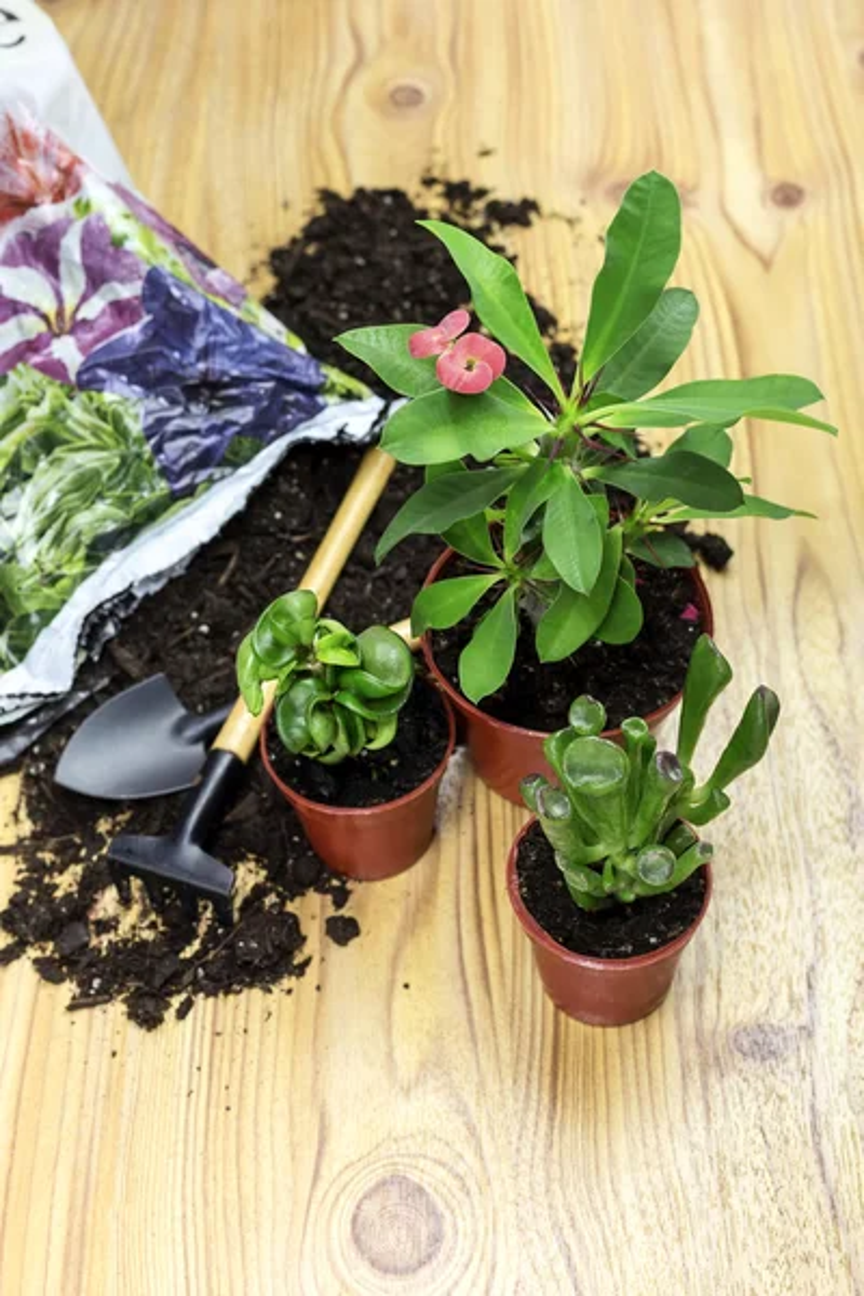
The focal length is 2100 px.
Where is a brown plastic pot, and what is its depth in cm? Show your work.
Location: (513, 739)
Endpoints: (467, 739), (713, 629)
Apparent span = sqrt((713 - 467)^2 + (739 - 629)^2) = 269 px
True span ≈ 9.6 cm
Distance from the camera = focal length * true span / apparent span = 2100 * 9.6 / 269 = 74.9 cm
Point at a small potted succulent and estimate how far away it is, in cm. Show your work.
Location: (564, 489)
Endpoints: (517, 800), (642, 178)
Apparent span = sqrt((642 - 517)^2 + (800 - 178)^2) = 634 px
True span ≈ 20.7 cm
Distance from the camera = focal length * true span / apparent span = 2100 * 20.7 / 634 = 68.6 cm
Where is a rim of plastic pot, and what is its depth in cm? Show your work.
Location: (545, 733)
Endpoints: (430, 670), (713, 631)
Apparent span = sqrt((713 - 430)^2 + (670 - 631)^2) = 286 px
True span ≈ 10.1 cm
Distance from the camera = focal length * true span / apparent span = 2100 * 10.1 / 286 = 74.2 cm
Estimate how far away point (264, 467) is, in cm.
85.4
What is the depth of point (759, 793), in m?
0.773
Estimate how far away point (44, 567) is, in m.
0.813
